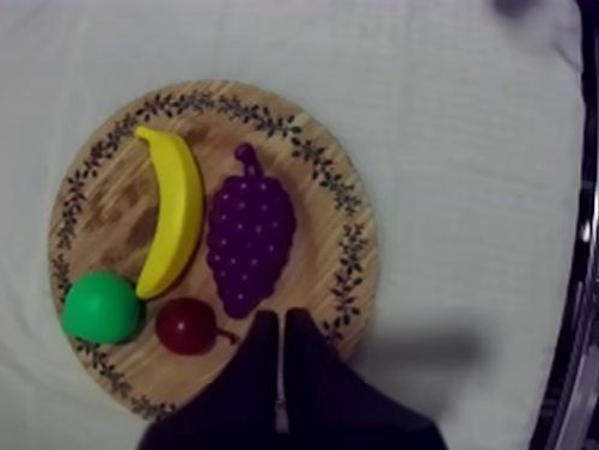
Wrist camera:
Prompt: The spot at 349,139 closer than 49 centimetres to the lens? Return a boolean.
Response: True

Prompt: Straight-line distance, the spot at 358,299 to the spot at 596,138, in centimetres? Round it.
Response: About 26 centimetres.

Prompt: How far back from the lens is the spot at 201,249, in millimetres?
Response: About 408 millimetres.

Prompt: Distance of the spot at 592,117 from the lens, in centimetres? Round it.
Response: About 35 centimetres.

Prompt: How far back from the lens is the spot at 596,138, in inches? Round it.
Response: About 14 inches.

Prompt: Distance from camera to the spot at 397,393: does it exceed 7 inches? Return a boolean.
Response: True

